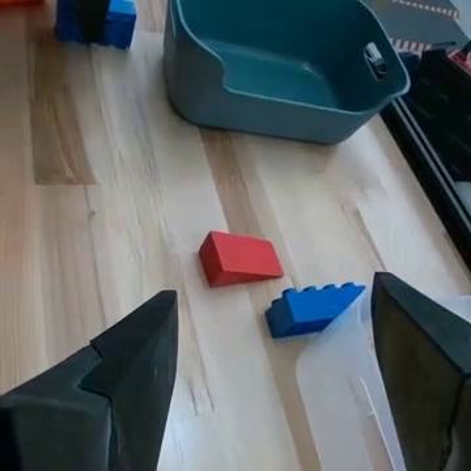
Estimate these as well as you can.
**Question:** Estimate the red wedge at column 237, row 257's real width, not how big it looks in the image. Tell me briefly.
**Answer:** Close to 0.033 meters.

